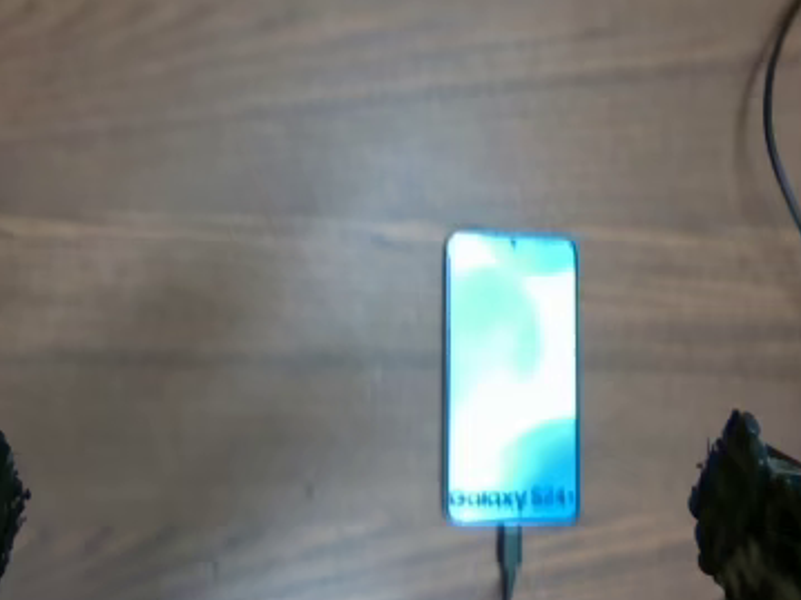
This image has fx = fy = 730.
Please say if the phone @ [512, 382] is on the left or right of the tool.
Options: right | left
right
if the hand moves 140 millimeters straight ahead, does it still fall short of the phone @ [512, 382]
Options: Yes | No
Yes
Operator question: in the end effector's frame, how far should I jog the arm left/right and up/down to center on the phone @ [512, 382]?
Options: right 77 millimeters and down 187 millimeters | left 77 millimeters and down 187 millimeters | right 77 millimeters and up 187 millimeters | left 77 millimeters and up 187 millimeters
right 77 millimeters and down 187 millimeters
